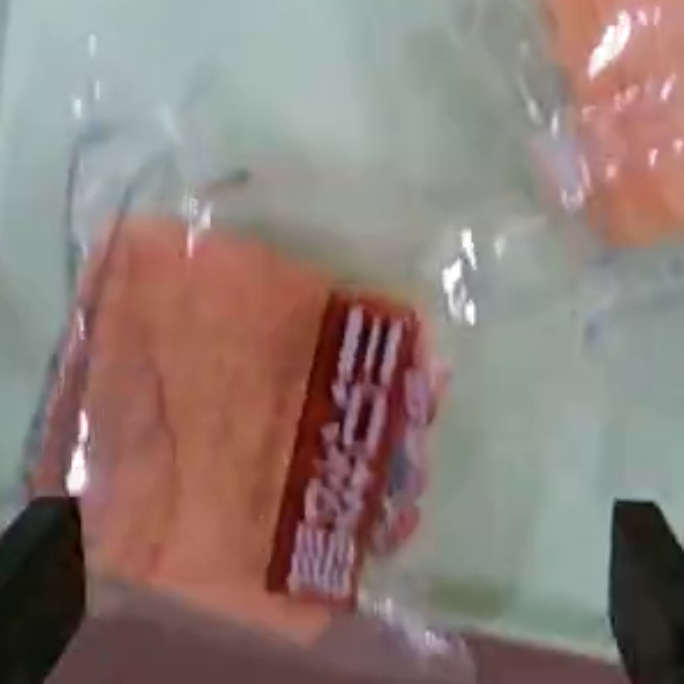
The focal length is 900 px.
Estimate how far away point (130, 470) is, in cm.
18.6
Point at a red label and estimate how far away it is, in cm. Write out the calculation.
Position in the image: (352, 428)
Opposite edges: (309, 598), (384, 300)
Span in the image = sqrt((384 - 309)^2 + (598 - 300)^2) = 307 px
True span ≈ 6.1 cm
Depth = focal length * true span / span in the image = 900 * 6.1 / 307 = 17.9 cm
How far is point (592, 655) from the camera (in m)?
0.23
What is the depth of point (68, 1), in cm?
23.3
